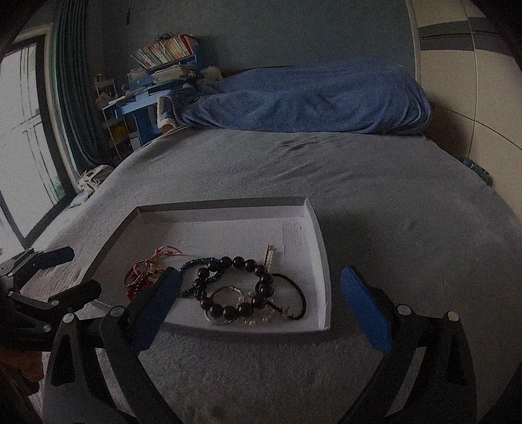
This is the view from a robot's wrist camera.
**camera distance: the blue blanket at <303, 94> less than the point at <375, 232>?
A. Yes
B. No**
B

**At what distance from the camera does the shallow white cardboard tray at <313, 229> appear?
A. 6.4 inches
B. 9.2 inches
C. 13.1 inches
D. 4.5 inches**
B

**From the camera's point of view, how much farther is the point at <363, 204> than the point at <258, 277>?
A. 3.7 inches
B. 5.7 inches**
A

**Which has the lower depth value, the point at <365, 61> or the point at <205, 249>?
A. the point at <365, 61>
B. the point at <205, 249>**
B

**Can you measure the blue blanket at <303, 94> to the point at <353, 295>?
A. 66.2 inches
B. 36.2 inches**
B

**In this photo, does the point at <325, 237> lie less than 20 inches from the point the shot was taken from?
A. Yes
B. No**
A

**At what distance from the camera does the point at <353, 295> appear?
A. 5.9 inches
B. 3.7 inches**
B

